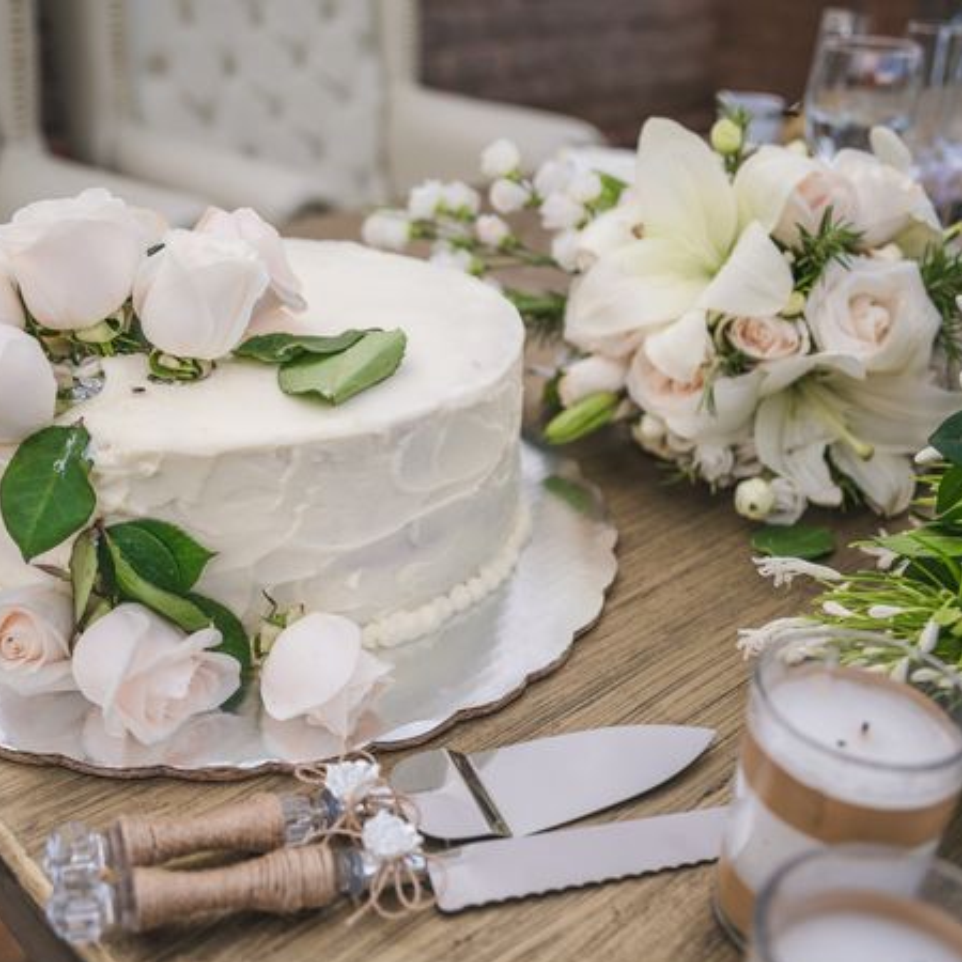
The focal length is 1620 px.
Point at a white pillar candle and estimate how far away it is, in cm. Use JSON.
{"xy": [843, 757], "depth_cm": 53.7}
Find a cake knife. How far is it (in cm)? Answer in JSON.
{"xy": [362, 873], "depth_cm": 60.9}
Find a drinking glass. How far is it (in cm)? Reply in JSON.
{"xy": [860, 90], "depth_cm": 116.1}
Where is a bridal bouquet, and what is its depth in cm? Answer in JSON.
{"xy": [730, 302], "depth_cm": 78.3}
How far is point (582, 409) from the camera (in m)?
0.878
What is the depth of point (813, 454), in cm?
82.6
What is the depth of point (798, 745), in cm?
55.1
